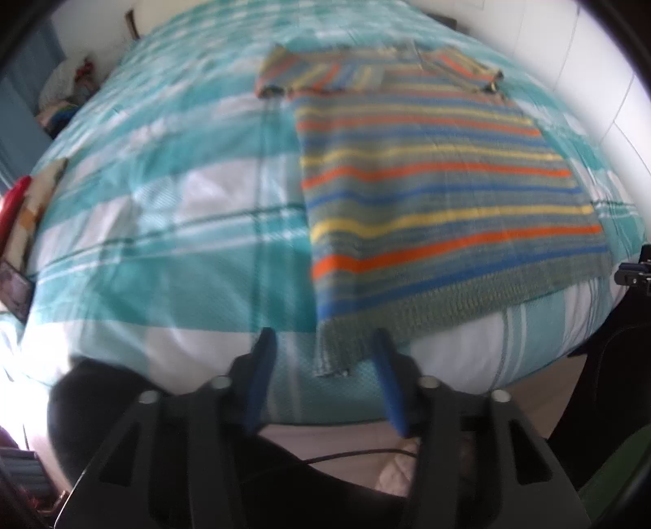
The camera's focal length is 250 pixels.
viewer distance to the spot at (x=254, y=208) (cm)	19.1
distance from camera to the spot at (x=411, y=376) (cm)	8.1
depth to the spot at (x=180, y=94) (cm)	32.7
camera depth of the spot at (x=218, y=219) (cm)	19.1
